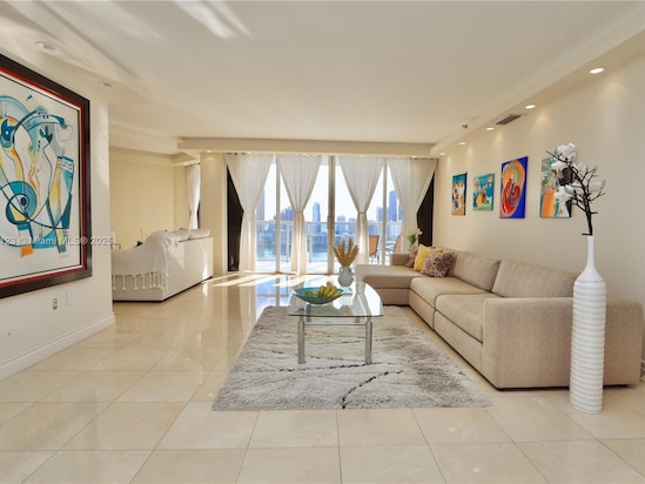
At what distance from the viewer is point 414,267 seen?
587 centimetres

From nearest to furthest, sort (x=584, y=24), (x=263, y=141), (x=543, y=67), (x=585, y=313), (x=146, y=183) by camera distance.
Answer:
(x=585, y=313)
(x=584, y=24)
(x=543, y=67)
(x=263, y=141)
(x=146, y=183)

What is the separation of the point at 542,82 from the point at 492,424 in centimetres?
321

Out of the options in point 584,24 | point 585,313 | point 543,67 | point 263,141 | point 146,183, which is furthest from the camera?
point 146,183

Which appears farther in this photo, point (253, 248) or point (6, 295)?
point (253, 248)

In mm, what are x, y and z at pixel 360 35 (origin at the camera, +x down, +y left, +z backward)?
(-1669, -308, -3158)

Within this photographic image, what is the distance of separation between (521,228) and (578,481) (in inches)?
133

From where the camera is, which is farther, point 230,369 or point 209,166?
point 209,166

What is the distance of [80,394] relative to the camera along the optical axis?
106 inches

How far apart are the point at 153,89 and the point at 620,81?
4675 millimetres

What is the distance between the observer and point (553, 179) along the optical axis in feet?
12.9

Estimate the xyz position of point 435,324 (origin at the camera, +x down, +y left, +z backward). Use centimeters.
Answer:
(86, -117, -401)

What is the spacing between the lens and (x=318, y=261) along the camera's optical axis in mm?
8682

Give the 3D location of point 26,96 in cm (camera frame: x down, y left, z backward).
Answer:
(-112, 228, -312)

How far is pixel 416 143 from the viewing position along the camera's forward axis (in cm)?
750

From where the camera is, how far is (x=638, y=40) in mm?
2671

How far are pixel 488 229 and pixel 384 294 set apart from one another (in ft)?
5.87

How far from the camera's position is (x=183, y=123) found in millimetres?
6268

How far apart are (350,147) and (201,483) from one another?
6466 millimetres

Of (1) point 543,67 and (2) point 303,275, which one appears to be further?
(2) point 303,275

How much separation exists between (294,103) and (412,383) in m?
3.74

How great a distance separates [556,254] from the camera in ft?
13.0

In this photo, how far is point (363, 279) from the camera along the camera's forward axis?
5313 millimetres
